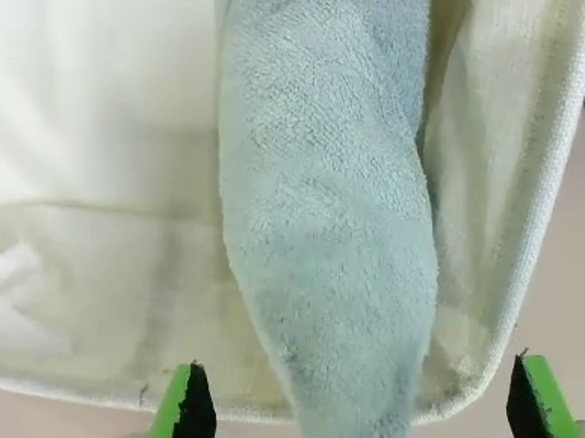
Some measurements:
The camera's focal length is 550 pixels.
**camera distance: the surface at [324, 224] less than the surface at [401, 32]?
1) Yes 2) No**
1)

**I'd like the distance from the camera to the surface at [561, 236].
1) 6.5 in 2) 12.9 in**
2)

**9 in — is the cone @ [325, 236] closer than that to the camera?
1) Yes 2) No**
1)

